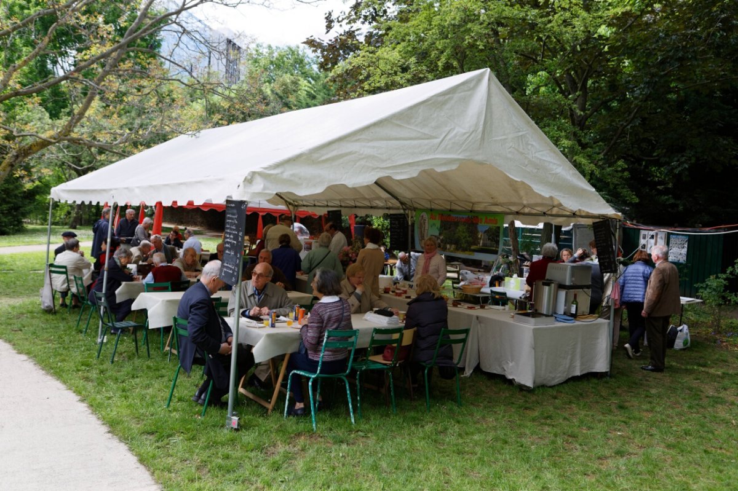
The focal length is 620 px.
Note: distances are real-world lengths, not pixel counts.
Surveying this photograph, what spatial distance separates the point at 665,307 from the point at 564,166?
231 centimetres

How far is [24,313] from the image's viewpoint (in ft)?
32.1

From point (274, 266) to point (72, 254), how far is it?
3.08m

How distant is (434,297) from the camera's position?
5.86 metres

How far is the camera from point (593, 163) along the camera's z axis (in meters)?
12.9

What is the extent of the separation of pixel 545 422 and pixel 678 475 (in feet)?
4.17

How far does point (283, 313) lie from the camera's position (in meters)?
6.03

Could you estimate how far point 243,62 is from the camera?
14.4m

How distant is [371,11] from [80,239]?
58.9 ft

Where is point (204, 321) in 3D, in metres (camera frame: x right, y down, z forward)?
(-1.31, 0.61, 4.96)

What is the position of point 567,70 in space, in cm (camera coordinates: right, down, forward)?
(455, -401, 1426)

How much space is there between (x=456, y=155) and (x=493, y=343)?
2.19m

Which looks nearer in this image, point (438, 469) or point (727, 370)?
point (438, 469)

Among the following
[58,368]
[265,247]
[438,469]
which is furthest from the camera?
[265,247]

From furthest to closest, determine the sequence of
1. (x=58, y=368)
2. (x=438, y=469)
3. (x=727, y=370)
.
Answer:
(x=727, y=370) → (x=58, y=368) → (x=438, y=469)

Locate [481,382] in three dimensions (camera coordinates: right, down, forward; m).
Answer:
(1.22, 1.49, 6.77)

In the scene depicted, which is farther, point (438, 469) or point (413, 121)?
point (413, 121)

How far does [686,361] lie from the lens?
27.9 feet

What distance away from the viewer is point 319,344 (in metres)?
5.10

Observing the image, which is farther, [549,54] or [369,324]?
[549,54]

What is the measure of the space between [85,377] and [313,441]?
9.48 ft

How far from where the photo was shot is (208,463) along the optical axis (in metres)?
4.27

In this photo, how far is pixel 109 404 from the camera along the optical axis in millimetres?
5422
